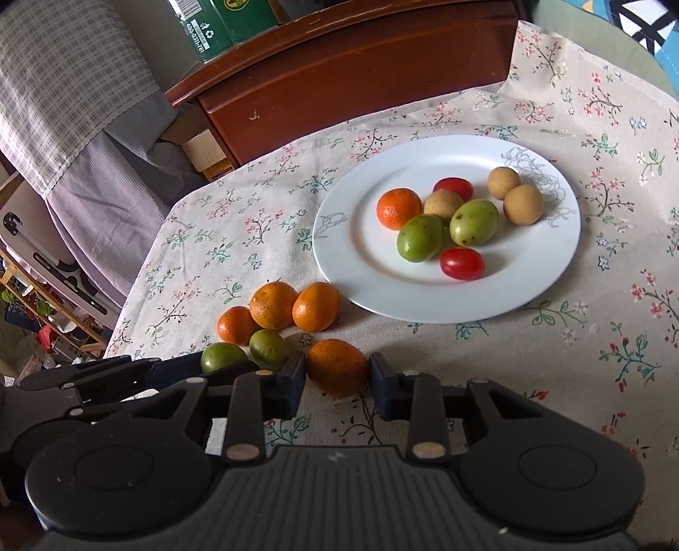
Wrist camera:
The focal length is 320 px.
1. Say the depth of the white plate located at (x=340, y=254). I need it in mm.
226 mm
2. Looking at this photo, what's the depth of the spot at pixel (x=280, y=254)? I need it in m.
0.271 m
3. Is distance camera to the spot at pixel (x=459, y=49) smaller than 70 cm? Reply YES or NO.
YES
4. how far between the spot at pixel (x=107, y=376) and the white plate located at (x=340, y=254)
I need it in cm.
17.8 cm
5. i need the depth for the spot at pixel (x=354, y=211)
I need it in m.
0.257 m
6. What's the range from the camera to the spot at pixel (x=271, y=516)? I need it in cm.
4.0 cm
